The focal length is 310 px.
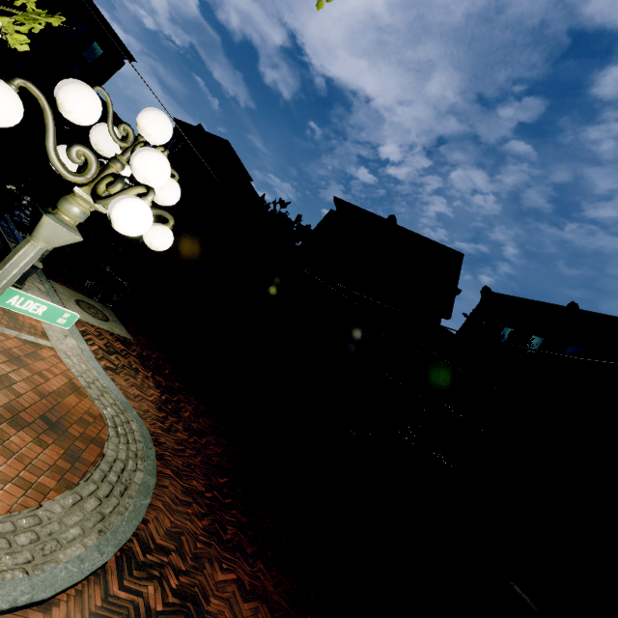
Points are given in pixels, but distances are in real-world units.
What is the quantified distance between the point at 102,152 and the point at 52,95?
131ft

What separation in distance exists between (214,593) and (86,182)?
5056mm

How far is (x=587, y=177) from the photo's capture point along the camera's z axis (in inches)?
2881

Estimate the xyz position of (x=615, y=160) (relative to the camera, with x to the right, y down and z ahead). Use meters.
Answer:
(69.52, -33.61, 70.06)

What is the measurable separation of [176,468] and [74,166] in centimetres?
533

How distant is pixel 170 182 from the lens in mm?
2562

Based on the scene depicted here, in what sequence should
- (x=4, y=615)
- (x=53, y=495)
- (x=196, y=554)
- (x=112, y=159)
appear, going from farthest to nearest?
1. (x=196, y=554)
2. (x=53, y=495)
3. (x=4, y=615)
4. (x=112, y=159)

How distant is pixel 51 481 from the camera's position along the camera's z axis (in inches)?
148

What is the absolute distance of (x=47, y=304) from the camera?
2.56m

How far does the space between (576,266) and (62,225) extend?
9656cm

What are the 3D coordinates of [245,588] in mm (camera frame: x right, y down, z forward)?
(-931, 4114, 4547)

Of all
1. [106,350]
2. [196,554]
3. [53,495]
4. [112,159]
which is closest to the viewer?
[112,159]

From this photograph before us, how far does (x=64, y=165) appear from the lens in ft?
6.82

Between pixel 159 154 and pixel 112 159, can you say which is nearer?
pixel 159 154

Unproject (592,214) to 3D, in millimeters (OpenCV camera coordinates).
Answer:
(66324, -22033, 72312)

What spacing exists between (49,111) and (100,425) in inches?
198

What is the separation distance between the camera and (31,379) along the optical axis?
486 cm

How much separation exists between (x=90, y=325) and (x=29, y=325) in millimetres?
2427

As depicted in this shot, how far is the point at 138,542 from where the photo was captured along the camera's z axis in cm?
394

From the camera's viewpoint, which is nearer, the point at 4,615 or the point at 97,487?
the point at 4,615

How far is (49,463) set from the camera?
395cm

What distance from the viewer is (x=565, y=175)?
75750mm

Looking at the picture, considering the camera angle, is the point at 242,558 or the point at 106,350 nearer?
the point at 242,558
